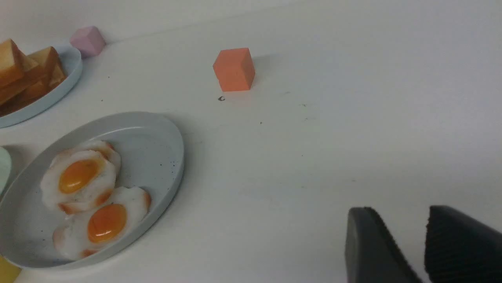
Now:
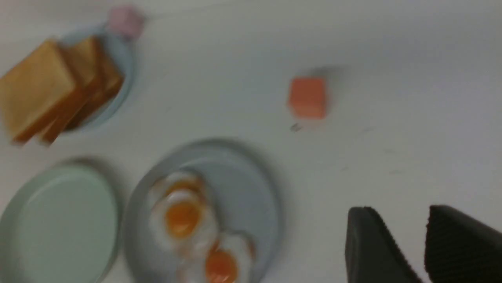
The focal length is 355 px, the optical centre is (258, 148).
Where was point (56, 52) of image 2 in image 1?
[11, 44]
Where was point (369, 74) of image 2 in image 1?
[295, 59]
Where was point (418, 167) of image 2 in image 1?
[335, 116]
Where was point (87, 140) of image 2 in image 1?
[15, 129]
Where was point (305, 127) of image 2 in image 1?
[230, 99]
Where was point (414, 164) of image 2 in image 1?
[331, 114]
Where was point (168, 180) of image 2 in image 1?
[76, 146]
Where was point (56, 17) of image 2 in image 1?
[25, 35]
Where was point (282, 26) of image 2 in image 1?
[225, 38]
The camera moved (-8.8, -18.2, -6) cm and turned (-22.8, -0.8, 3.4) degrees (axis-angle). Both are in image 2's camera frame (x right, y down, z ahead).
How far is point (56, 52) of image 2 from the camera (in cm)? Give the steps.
Same point in image 1: (11, 44)
Lens distortion: small
With the camera's turn undone = (11, 44) rotated by (22.8, 0.8, -3.4) degrees = (-47, -118)
Disparity in y = -118 - 52 = -170 px
Pixels from centre = -118 - 148 = -266 px
Depth = (focal length * move down - pixels from centre * move ahead) / disparity = (355 * (-18.2) - (-266) * (-6)) / (-170) = (-6461 - 1596) / (-170) = -8057 / (-170) = 47.4 cm
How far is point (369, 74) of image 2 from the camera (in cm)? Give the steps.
Same point in image 1: (295, 59)
Lens distortion: small
With the camera's turn undone = (295, 59) rotated by (22.8, 0.8, -3.4) degrees = (297, -121)
Disparity in y = -121 - 74 = -195 px
Pixels from centre = -121 - 148 = -269 px
Depth = (focal length * move down - pixels from centre * move ahead) / disparity = (355 * (-18.2) - (-269) * (-6)) / (-195) = (-6461 - 1614) / (-195) = -8075 / (-195) = 41.4 cm
